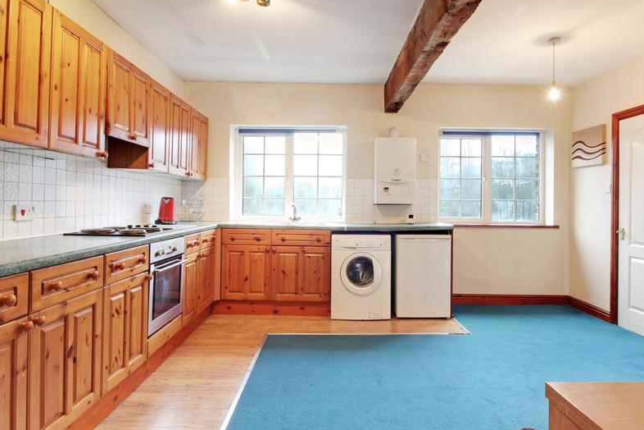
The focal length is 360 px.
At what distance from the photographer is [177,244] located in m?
2.82

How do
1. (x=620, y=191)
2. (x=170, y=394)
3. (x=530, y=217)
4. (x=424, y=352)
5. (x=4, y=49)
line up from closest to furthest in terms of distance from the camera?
(x=4, y=49) → (x=170, y=394) → (x=424, y=352) → (x=620, y=191) → (x=530, y=217)

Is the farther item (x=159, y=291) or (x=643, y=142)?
(x=643, y=142)

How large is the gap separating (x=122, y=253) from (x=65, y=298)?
45cm

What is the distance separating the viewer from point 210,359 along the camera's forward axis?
9.06 feet

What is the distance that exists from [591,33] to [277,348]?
353 centimetres

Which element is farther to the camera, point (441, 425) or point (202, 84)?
point (202, 84)

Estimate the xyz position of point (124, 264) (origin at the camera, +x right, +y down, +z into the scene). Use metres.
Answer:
(-1.07, 0.27, 2.08)

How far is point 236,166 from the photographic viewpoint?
4.41 metres

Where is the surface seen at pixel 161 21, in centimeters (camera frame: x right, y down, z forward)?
(-122, -149, 286)

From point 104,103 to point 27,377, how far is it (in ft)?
5.28

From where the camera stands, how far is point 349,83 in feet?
13.6

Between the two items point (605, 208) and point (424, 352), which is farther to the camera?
point (605, 208)

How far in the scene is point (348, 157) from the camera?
4.19m

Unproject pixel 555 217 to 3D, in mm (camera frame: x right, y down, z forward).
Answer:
(2712, 31, 4050)

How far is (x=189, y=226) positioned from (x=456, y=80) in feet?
10.5

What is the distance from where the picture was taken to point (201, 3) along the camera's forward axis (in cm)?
256

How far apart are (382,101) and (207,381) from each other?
3.28 metres

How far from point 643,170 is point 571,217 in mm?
998

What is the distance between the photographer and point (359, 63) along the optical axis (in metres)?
3.53

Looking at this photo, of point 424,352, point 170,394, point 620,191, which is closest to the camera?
point 170,394

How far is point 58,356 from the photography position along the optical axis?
63.7 inches

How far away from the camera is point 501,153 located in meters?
4.25
